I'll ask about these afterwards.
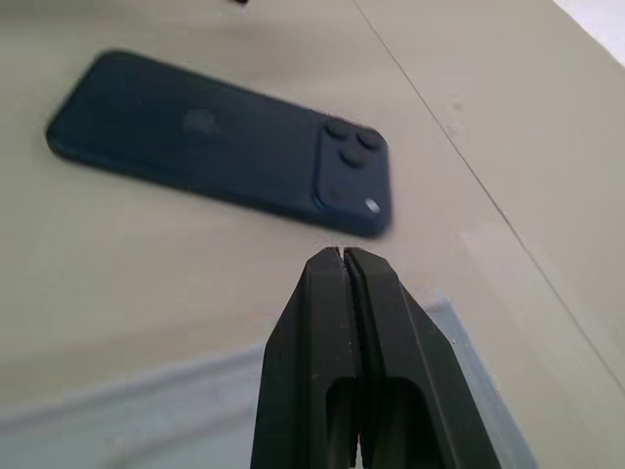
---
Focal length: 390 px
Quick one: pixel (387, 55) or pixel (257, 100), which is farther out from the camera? pixel (387, 55)
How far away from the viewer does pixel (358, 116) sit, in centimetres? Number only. 24
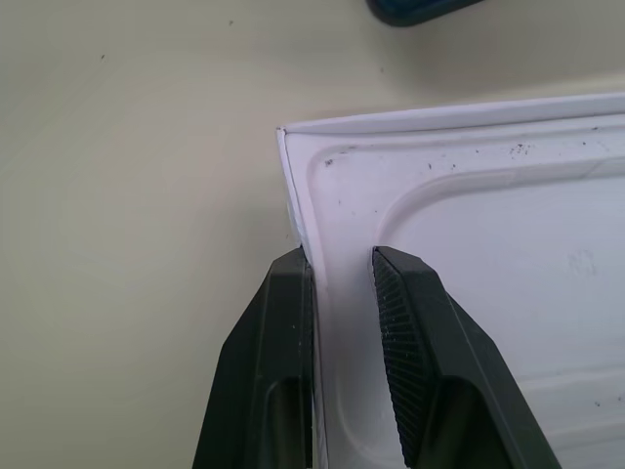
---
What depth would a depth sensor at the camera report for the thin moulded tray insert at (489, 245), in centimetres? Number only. 11
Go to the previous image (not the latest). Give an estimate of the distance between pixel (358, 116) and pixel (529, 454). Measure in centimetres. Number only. 20
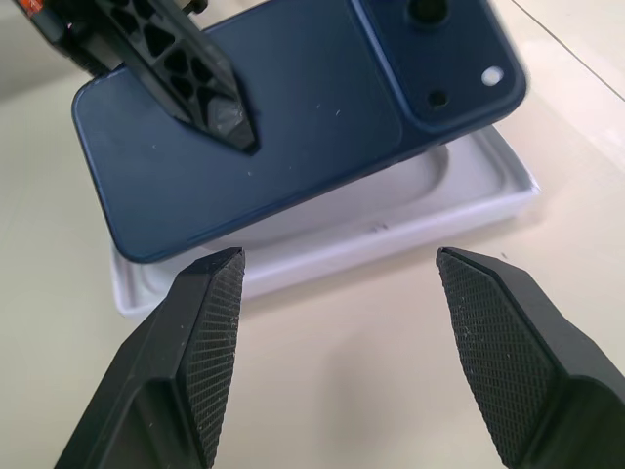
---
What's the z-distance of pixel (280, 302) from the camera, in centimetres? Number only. 16
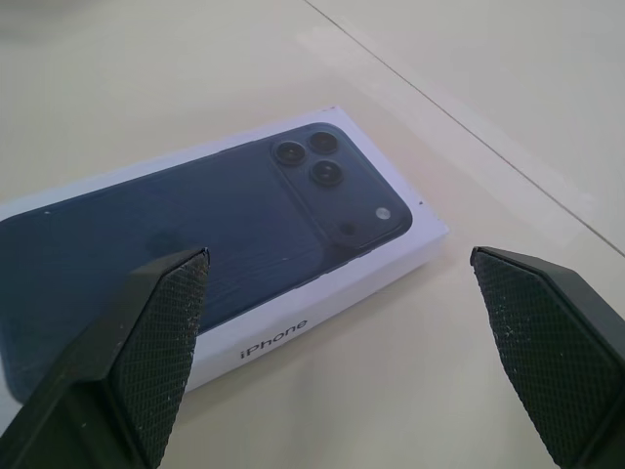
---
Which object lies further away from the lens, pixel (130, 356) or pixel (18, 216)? pixel (18, 216)
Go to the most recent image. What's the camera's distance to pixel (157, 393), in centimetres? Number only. 7
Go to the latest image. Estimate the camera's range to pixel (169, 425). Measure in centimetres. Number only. 7
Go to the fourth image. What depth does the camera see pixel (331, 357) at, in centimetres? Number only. 16
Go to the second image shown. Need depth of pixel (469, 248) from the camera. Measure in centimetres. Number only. 11
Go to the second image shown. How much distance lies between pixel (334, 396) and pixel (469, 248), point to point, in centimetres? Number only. 6
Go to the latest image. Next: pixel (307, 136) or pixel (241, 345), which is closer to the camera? pixel (241, 345)
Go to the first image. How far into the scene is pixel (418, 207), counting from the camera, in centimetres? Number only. 22
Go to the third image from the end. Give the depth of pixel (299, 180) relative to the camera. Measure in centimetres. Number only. 10
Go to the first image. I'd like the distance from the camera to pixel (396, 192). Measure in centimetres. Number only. 22
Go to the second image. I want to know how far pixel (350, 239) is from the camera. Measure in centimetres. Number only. 10
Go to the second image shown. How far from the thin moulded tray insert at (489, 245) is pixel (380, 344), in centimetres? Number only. 4
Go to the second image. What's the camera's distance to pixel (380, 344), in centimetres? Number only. 9
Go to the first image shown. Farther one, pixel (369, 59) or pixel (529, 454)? pixel (369, 59)
